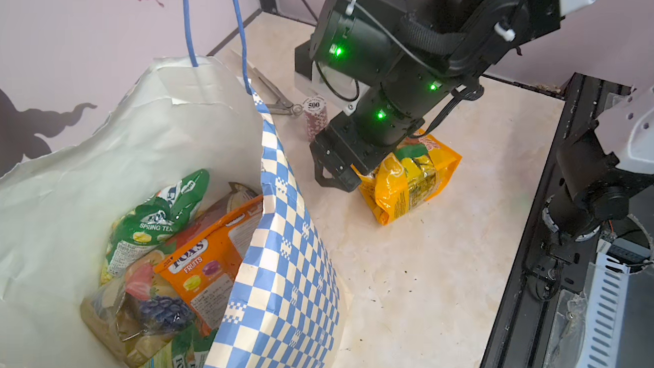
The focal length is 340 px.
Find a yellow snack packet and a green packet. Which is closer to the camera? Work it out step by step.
Yellow snack packet: at (412, 174), depth ≈ 46.3 cm
Green packet: at (162, 216), depth ≈ 37.1 cm
Comparison: 37.1 < 46.3
Closer to the camera: green packet
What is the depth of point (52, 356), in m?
0.290
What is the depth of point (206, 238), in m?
0.338
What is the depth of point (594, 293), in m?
0.433
